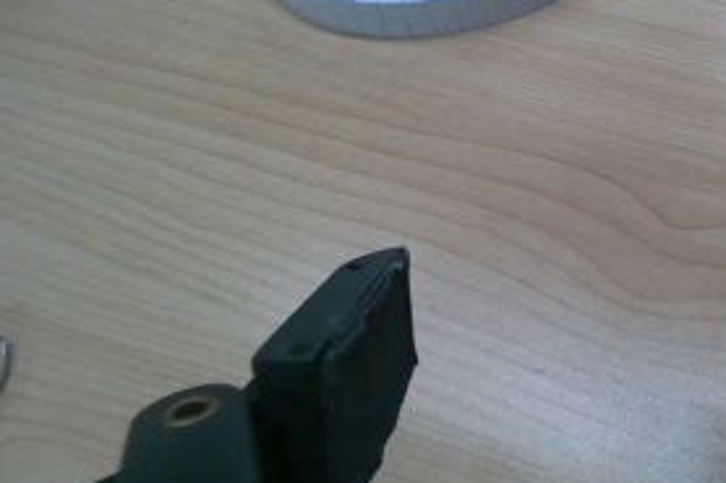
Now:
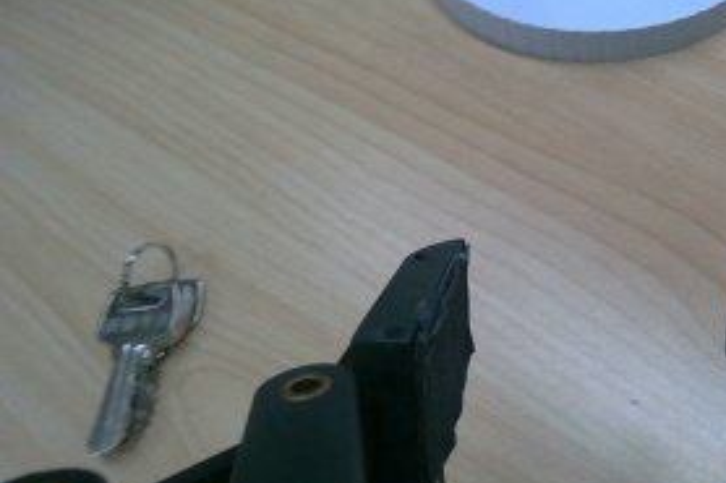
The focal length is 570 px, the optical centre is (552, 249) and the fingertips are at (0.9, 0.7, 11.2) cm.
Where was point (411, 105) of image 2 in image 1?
[258, 107]
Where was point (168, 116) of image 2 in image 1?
out of view
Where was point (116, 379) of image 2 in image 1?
out of view
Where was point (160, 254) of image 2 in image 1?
out of view
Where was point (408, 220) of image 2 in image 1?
[261, 225]
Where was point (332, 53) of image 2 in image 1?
[167, 71]
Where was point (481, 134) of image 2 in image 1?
[339, 122]
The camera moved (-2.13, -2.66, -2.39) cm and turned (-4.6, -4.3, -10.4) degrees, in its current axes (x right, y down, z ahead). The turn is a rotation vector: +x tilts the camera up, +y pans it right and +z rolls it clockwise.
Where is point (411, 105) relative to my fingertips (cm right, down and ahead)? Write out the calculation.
In image 1: (258, 107)
Lens distortion: small
Without the rotation = (258, 107) rotated by (4.6, 4.3, 10.4) degrees = (337, 16)
Parallax in y = 16 − 105 = -89 px
Pixels from centre = 16 − 249 = -233 px
Depth = (focal length × move down − pixels from centre × move ahead) ÷ parallax = (570 × (-2.66) − (-233) × (-2.39)) ÷ (-89) = (-1516.2 − 556.87) ÷ (-89) = -2073.07 ÷ (-89) = 23.3 cm
Right of the camera = (x − centre x) × depth ÷ focal length = (411 − 552) × 23.3 ÷ 570 = -5.8 cm
Down from the camera = (y − centre y) × depth ÷ focal length = (105 − 249) × 23.3 ÷ 570 = -5.9 cm
Offset = (right, down, depth) − fingertips = (-5.8, -5.9, 23.3) − (0.9, 0.7, 11.2) = (-6.7, -6.6, 12.1) cm
Between the fingers? no
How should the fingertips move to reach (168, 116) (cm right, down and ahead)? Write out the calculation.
In image 1: out of view, so can't triangulate
Depth ≈ 23.5 cm
Right of the camera ≈ -16.0 cm
Down from the camera ≈ -5.6 cm
Offset = (right, down, depth) − fingertips = (-16.0, -5.6, 23.5) − (0.9, 0.7, 11.2) = (-16.9, -6.3, 12.3) cm
Between the fingers? no
